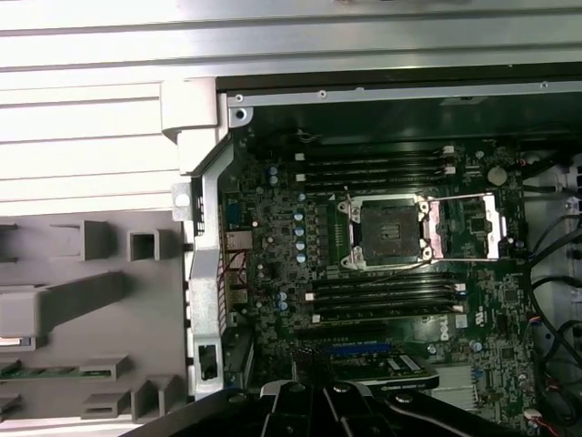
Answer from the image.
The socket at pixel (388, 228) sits 36.3 cm from the camera.
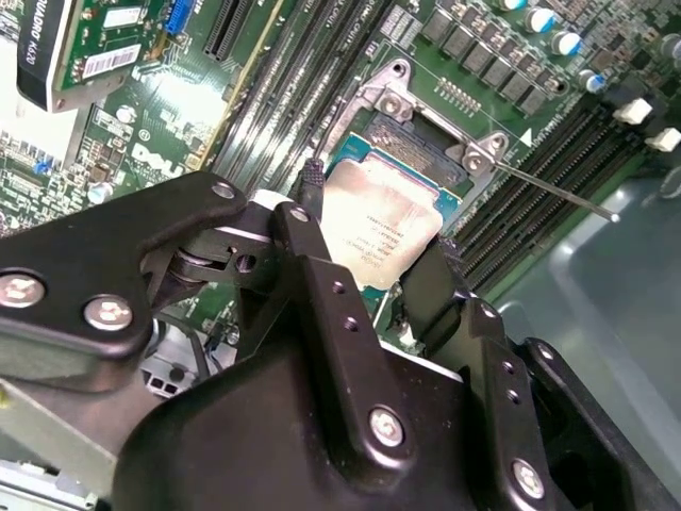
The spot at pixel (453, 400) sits 8.5 cm from the camera.
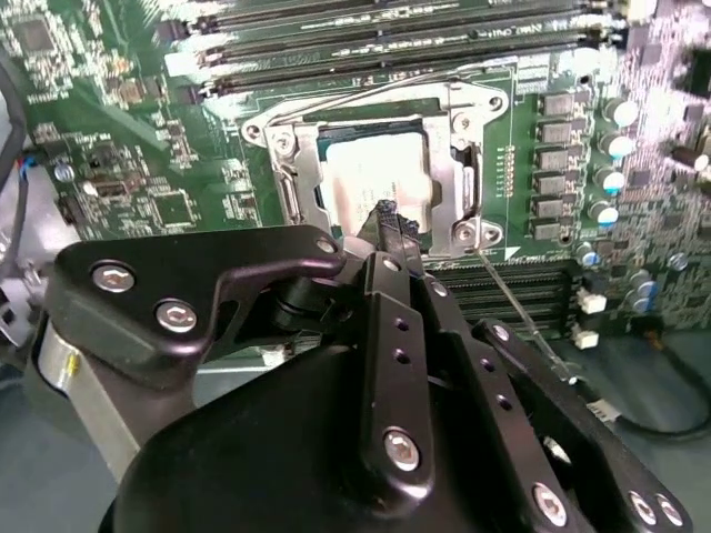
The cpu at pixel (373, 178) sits 17.4 cm from the camera.
